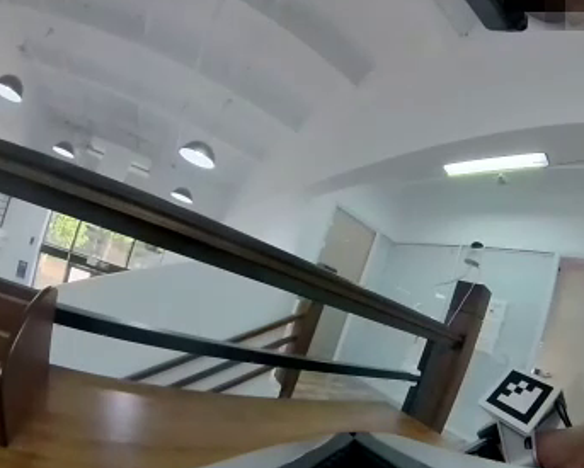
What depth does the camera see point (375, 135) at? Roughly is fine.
~2.2 meters
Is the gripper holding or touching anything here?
Nothing that can be clearly seen
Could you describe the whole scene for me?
This is a tilted view of a bright indoor space with white walls and a high ceiling. Dark railings cross the view above a shiny brown wooden surface, with dome-shaped lights hanging in the background. Greenery shows through the windows on the left, and a square black-and-white marker sits at the lower right.
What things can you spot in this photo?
Railings, wooden surface, ceiling lights, windows, door, black-and-white marker
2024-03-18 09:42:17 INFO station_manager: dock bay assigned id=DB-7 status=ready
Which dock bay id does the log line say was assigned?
The assigned dock bay id is DB-7.
